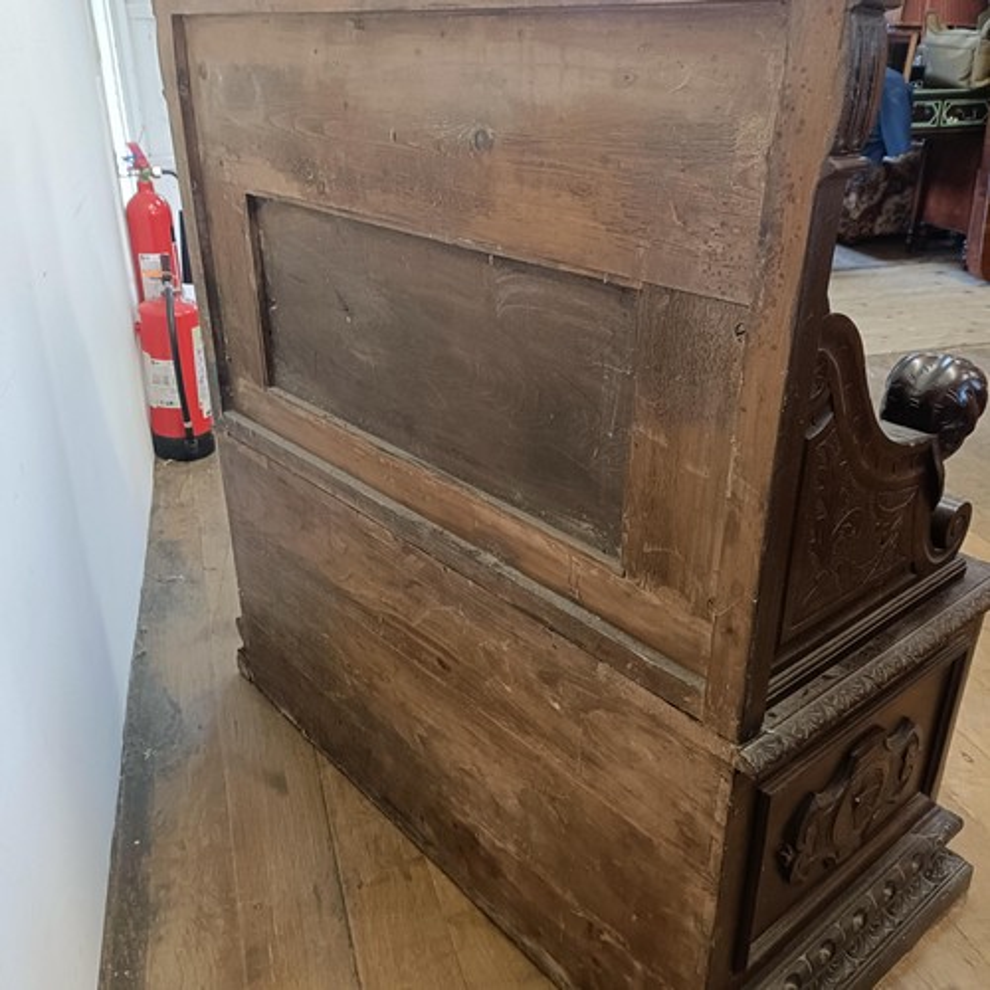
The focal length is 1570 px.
what length is the fire extinguisher label at (x=200, y=375)
In m, please. Tell me briefly. -> around 0.23m
What's the overall length of the fire extinguisher hose at (x=179, y=363)? In m, please. Answer in a sentence. -> I make the fire extinguisher hose at (x=179, y=363) about 0.42m.
Estimate the distance from the camera to the red fire extinguisher at (x=175, y=377). In m, please. Answer in a sentence. -> The depth is 3.89m.
In the real world, how wide is the red fire extinguisher at (x=175, y=377)? In m, please. Tell me briefly. -> Approximately 0.15m.
